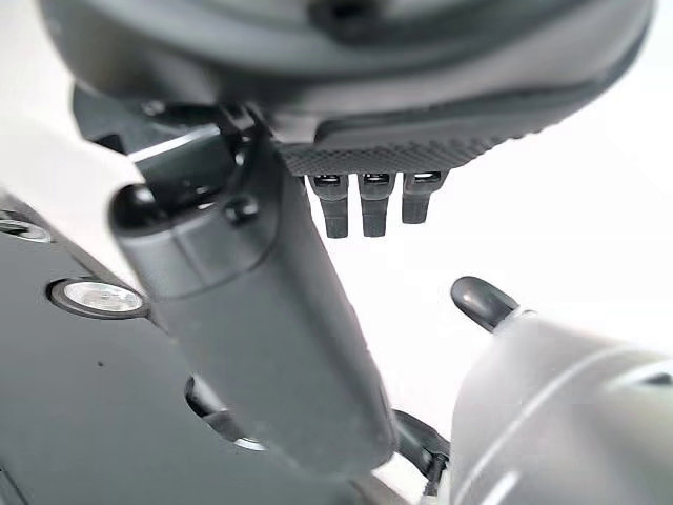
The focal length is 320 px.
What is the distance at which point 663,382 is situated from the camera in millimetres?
120

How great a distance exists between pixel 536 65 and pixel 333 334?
61mm

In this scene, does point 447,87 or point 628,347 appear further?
point 628,347

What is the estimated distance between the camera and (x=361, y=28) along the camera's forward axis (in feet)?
0.14

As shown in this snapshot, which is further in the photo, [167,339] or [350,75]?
[167,339]

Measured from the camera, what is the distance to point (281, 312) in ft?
0.20

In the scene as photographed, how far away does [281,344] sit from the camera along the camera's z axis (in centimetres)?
6.4

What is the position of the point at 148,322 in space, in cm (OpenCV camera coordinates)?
(-42.9, 13.9, 72.3)

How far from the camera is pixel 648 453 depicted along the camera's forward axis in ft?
0.32

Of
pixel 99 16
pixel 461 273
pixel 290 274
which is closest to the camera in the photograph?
pixel 99 16

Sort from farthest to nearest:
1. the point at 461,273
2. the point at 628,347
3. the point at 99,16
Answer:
the point at 461,273, the point at 628,347, the point at 99,16

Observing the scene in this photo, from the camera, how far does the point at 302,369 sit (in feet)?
0.22

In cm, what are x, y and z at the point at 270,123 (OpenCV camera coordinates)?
(-1.3, -2.7, 6.2)

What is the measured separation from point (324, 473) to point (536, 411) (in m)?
0.06

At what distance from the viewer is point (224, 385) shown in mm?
68

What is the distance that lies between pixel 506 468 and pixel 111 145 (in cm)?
11.9

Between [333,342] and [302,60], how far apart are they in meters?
0.05

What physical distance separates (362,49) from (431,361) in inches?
22.27

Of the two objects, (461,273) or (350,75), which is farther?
(461,273)

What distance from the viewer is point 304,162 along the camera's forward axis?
3.18 inches

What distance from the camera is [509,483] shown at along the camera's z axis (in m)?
0.08

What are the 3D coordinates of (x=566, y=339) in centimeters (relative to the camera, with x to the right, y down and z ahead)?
(7.8, 2.6, 10.7)
